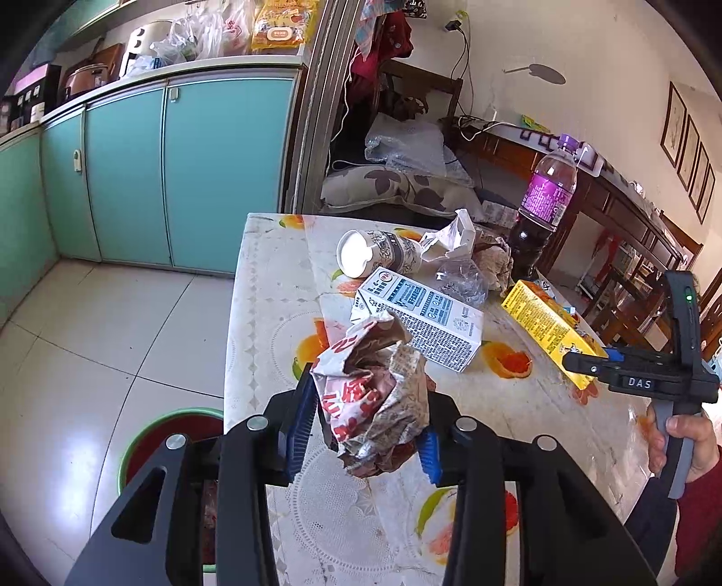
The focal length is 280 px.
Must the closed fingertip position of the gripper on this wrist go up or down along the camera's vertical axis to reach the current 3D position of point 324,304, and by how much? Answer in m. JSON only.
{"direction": "up", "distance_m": 0.034}

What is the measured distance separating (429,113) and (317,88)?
2.773 feet

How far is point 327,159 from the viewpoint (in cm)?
49.8

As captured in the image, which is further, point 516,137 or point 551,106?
point 551,106

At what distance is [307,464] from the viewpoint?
144 mm

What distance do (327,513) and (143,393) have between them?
0.695 metres

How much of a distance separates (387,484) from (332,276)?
0.213 metres

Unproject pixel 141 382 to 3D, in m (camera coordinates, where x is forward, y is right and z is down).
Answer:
(0.548, -0.593, 0.213)

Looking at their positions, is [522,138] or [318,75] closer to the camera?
[318,75]

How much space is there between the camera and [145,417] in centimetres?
48.7

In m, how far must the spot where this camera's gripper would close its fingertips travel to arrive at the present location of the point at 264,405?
0.080

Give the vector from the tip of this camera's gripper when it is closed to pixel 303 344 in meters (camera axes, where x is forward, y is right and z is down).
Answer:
(0.086, -0.046, -0.002)

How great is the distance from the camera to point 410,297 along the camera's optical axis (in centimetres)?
23.3

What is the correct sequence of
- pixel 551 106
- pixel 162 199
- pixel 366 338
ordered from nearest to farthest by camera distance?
pixel 366 338 < pixel 162 199 < pixel 551 106

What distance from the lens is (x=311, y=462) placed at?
145 millimetres

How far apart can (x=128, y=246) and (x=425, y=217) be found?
1109 millimetres

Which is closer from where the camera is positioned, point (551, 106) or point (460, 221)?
point (460, 221)

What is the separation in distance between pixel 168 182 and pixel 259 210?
1.119 ft

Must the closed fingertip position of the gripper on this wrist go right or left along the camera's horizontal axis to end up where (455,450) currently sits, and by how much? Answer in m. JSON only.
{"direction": "right", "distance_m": 0.028}

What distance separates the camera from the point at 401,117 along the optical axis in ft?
3.198

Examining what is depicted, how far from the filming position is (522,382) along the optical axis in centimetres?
23.5

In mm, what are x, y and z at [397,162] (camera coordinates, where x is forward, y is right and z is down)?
(715, 103, -401)

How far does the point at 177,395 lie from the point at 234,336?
0.559 m

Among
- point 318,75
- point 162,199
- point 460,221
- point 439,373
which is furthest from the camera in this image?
point 162,199

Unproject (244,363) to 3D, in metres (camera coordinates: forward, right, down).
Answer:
(0.188, -0.086, 0.044)

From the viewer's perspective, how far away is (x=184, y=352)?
0.668 meters

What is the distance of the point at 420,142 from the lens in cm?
77.1
